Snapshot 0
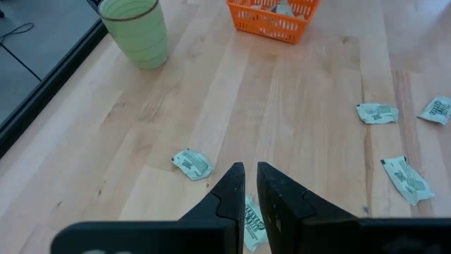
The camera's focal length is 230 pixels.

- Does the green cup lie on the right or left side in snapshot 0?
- Left
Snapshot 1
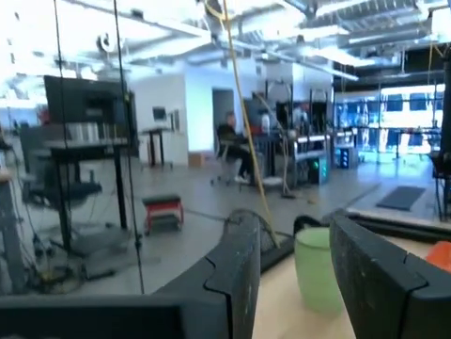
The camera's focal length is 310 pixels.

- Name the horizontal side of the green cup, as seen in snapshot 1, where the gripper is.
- Left
